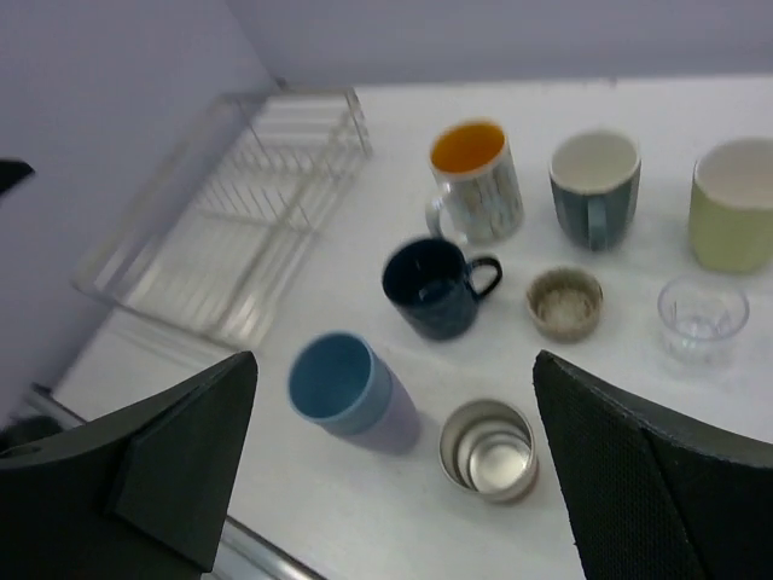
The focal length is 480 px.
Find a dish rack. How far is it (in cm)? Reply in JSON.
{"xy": [202, 254], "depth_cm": 77.0}
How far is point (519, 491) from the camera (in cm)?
41.1
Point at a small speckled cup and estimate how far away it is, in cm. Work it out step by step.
Location: (564, 296)
Endpoints: (564, 267), (564, 342)
Span in the image = 342 − 267 = 75 px
True span ≈ 7.6 cm
Distance from the camera = focal length × true span ÷ span in the image = 480 × 7.6 ÷ 75 = 48.6 cm
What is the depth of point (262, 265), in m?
0.704
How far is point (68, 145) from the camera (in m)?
0.705
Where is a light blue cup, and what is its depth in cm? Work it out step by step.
Location: (339, 380)
Endpoints: (297, 358), (386, 408)
Span in the image = √((386 − 297)² + (408 − 358)²) = 102 px
True span ≈ 8.5 cm
Distance from the camera = focal length × true span ÷ span in the image = 480 × 8.5 ÷ 102 = 40.0 cm
